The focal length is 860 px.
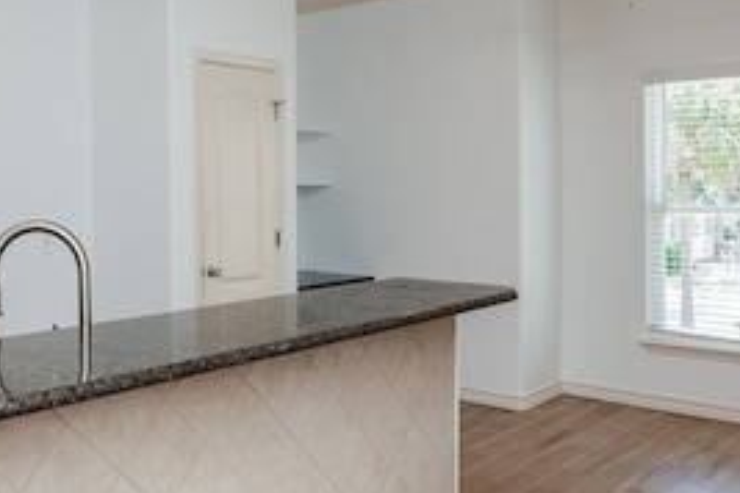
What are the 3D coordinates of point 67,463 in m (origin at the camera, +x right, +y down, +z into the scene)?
(-0.56, 0.40, 1.54)

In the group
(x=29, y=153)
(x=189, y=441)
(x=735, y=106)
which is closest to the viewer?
(x=189, y=441)

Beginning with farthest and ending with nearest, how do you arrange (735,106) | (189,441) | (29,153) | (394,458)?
(735,106) → (29,153) → (394,458) → (189,441)

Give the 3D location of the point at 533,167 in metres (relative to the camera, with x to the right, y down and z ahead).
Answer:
(0.97, -0.51, 5.65)

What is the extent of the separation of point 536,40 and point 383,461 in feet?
12.7

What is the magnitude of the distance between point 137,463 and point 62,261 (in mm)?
3008

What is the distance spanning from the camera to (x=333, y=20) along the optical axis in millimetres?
6203

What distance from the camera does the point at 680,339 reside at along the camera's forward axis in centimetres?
564

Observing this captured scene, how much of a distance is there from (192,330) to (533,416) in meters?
4.00

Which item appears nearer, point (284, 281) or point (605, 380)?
point (284, 281)

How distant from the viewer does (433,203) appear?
589cm

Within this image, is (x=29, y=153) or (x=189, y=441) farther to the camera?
(x=29, y=153)

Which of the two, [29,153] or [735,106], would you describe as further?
[735,106]

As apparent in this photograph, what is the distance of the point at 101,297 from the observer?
14.8ft

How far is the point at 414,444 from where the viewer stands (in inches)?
98.4

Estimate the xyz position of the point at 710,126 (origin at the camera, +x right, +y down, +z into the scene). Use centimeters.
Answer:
(194, -73, 550)

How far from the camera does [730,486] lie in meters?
4.44

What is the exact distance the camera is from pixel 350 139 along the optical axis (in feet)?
20.4

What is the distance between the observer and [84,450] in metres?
1.57

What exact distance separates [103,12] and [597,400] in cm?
391

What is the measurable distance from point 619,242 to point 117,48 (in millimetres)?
3350

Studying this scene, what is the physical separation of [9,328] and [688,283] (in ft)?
13.0

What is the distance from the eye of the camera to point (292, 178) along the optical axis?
4.98m
